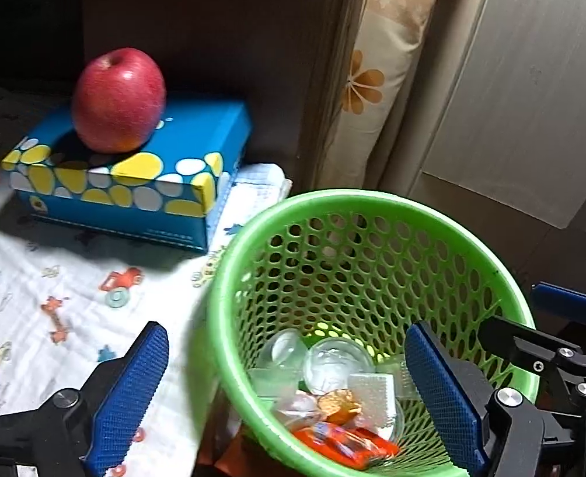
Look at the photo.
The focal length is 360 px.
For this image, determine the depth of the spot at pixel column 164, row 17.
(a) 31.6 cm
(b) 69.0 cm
a
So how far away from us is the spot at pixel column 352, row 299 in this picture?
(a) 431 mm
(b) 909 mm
a
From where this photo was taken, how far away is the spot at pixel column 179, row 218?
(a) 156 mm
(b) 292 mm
b
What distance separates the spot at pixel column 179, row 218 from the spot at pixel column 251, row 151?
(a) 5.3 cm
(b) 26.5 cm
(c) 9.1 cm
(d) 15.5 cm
d
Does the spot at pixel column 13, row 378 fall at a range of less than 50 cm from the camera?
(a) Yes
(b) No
a
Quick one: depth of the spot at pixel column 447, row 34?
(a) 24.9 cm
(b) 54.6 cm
b
